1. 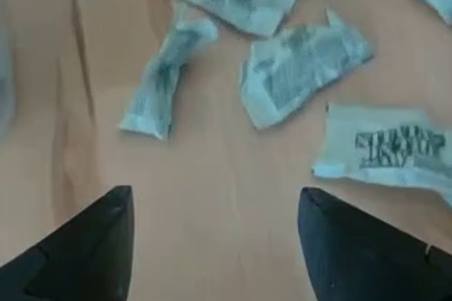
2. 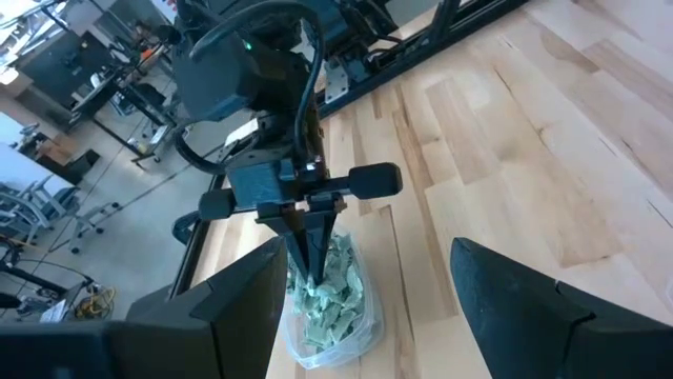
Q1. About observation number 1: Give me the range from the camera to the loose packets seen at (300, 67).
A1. 17.6 cm.

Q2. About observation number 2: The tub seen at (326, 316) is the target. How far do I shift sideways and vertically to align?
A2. Left 2.2 cm; down 14.3 cm.

